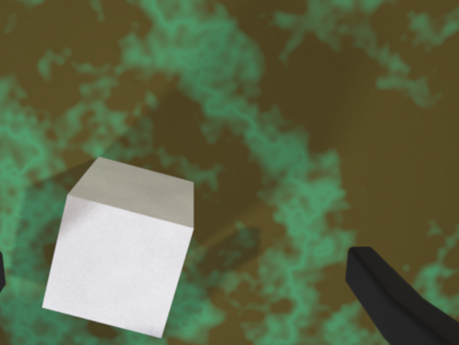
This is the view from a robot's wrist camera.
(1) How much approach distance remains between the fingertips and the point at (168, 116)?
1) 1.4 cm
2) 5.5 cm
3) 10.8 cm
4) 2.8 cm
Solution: 2) 5.5 cm
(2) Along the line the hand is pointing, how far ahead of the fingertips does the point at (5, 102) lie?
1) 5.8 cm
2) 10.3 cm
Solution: 1) 5.8 cm
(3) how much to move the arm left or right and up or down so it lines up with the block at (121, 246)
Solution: 1.6 cm to the left, then 0.5 cm up
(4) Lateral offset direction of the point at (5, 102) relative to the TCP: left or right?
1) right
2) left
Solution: 2) left
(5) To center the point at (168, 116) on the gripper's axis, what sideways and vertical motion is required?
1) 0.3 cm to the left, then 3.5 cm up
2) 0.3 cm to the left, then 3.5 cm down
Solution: 1) 0.3 cm to the left, then 3.5 cm up
